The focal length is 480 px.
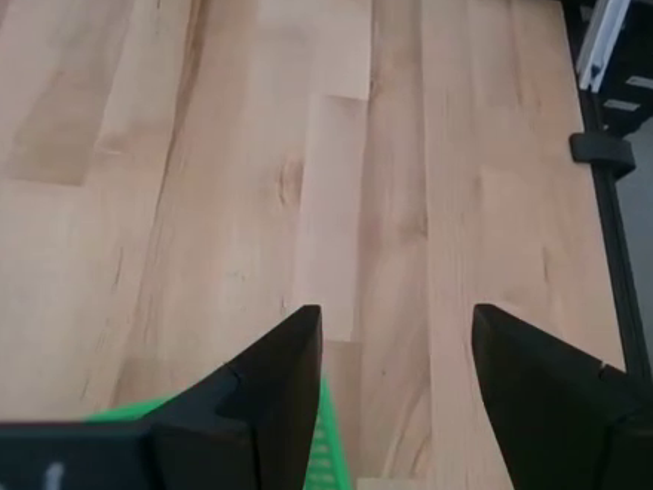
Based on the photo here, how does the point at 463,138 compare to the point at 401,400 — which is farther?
the point at 463,138

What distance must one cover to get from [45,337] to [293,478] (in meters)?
0.252

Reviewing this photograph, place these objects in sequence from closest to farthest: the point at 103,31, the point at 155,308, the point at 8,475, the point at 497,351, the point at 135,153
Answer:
the point at 8,475, the point at 497,351, the point at 155,308, the point at 135,153, the point at 103,31

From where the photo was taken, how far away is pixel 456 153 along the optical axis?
37.6 cm

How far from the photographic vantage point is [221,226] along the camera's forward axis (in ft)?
1.054

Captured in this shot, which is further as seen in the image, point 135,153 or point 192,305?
point 135,153

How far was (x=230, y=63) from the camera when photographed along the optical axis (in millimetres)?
370

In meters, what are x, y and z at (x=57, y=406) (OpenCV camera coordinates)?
(-0.146, 0.087, 0.268)

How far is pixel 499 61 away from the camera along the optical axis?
1.384 ft

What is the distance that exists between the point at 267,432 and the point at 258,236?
0.865ft

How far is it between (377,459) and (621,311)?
0.714 feet

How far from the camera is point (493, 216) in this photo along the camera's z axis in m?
0.361

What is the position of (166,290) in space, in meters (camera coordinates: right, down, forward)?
(-0.097, 0.028, 0.300)

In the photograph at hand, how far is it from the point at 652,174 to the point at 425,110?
157.0cm

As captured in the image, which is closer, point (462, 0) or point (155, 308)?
point (155, 308)

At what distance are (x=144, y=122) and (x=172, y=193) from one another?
0.192ft

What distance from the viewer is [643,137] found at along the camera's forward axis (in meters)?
1.617

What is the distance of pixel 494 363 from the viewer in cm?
9.0

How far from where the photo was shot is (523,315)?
33.4cm

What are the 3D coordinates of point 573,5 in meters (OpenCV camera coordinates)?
(0.250, -0.243, 0.467)

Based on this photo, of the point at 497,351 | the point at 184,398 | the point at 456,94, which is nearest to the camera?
the point at 184,398

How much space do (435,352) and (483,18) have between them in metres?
0.318

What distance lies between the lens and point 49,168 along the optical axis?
1.037 feet
